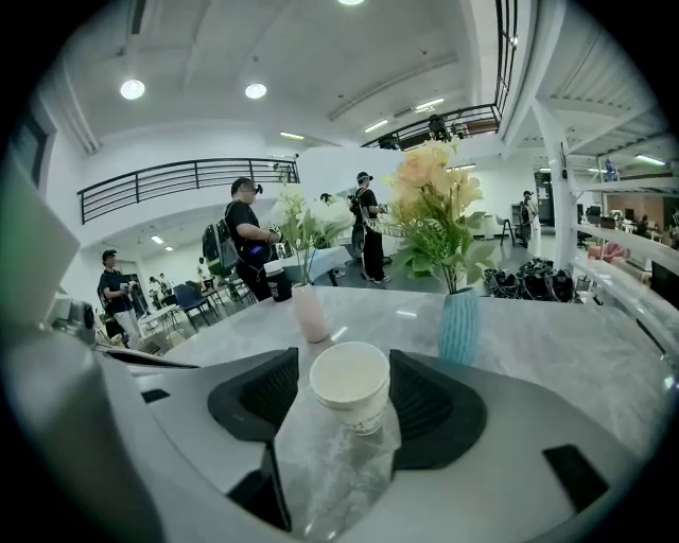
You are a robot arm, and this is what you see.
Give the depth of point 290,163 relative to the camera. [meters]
4.296 meters
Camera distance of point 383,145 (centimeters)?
408.1 centimeters
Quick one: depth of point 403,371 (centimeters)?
7.6 centimeters
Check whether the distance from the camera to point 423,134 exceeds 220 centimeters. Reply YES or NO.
YES
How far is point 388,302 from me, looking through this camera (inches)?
16.8 inches
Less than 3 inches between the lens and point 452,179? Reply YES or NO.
NO
